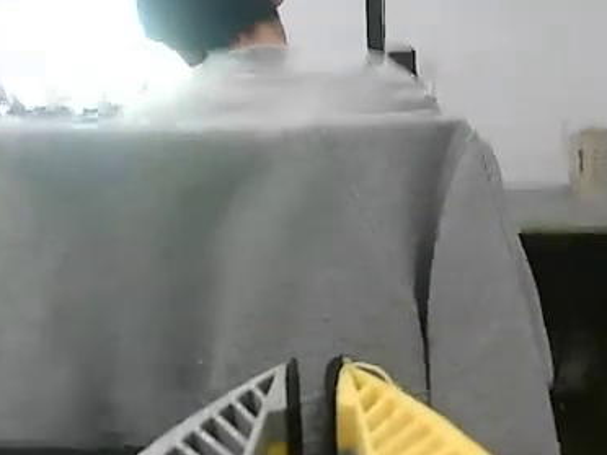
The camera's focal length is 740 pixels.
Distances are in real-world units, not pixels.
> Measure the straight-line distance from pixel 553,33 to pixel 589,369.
3.6 ft
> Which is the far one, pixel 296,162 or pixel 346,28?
pixel 346,28
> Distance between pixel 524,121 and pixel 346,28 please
2.1 ft
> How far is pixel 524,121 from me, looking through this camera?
7.8 ft
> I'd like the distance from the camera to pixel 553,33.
7.6 ft
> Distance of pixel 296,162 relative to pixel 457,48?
6.3 ft
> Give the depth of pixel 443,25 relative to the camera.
7.8 ft
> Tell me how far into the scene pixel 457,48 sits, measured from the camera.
7.8 ft
